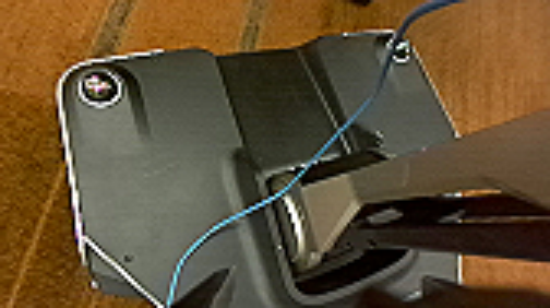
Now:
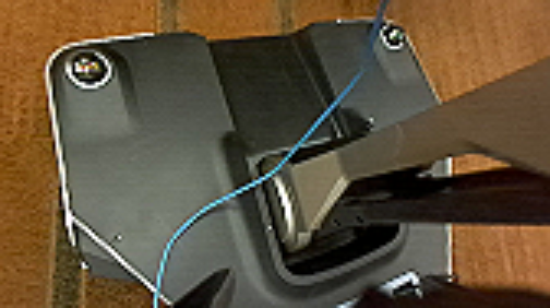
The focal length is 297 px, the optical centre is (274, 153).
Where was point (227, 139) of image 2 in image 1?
[236, 156]
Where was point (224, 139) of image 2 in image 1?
[233, 157]
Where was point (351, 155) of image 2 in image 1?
[364, 180]
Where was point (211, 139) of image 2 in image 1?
[220, 156]
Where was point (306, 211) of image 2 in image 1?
[316, 230]
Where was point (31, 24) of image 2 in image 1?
[39, 37]
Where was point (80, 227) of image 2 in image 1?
[90, 247]
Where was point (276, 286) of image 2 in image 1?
[286, 305]
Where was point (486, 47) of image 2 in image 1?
[491, 54]
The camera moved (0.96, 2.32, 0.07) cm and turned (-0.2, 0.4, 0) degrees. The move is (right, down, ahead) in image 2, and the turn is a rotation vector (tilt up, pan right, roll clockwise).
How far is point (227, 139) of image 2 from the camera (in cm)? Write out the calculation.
In image 1: (236, 156)
Lens distortion: small
With the camera's turn undone = (236, 156) rotated by (0.2, -0.4, 0) degrees = (234, 155)
Disparity in y = 155 - 139 = 16 px
Pixels from centre = 155 - 153 = 2 px
Depth = (focal length × move down - pixels from centre × move ahead) / disparity = (297 × 2.32 - 2 × 0.07) / 16 = (689.04 - 0.14) / 16 = 688.9 / 16 = 43.1 cm
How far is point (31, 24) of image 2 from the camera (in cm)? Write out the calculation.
In image 1: (39, 37)
Lens distortion: small
With the camera's turn undone = (39, 37) rotated by (0.2, -0.4, 0) degrees = (35, 35)
Disparity in y = 35 - 24 = 11 px
Pixels from centre = 35 - 153 = -118 px
Depth = (focal length × move down - pixels from centre × move ahead) / disparity = (297 × 2.32 - (-118) × 0.07) / 11 = (689.04 - (-8.26)) / 11 = 697.3 / 11 = 63.4 cm
